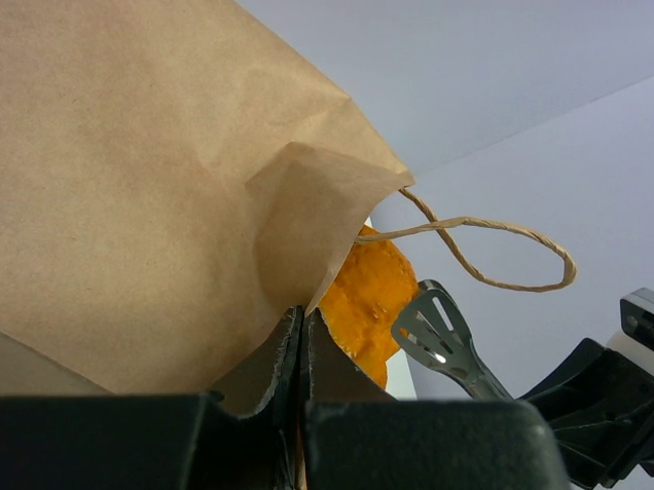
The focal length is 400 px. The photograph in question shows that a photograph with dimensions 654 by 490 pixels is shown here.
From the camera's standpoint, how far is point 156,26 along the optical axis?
173mm

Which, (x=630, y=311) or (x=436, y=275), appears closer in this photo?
(x=630, y=311)

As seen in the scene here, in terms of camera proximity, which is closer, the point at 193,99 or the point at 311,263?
the point at 311,263

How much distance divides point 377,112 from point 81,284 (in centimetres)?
63.6

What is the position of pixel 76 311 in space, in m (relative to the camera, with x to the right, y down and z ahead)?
(-0.089, 0.024, 0.142)

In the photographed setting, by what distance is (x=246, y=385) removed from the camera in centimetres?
7.9

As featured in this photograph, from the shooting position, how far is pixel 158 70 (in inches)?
6.78

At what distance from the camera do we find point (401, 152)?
85.1cm

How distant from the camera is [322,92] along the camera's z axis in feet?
0.687

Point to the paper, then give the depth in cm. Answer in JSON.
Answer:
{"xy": [150, 183], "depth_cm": 16.6}

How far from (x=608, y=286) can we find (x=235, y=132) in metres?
0.818

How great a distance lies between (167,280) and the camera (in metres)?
0.158

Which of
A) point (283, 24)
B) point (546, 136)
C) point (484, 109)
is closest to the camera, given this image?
point (283, 24)

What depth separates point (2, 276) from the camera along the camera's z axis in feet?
0.443

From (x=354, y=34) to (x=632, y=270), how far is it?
2.178 feet

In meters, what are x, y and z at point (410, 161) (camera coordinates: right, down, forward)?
(0.189, -0.187, 0.900)

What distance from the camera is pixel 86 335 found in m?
0.142

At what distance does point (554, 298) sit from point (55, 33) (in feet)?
2.842
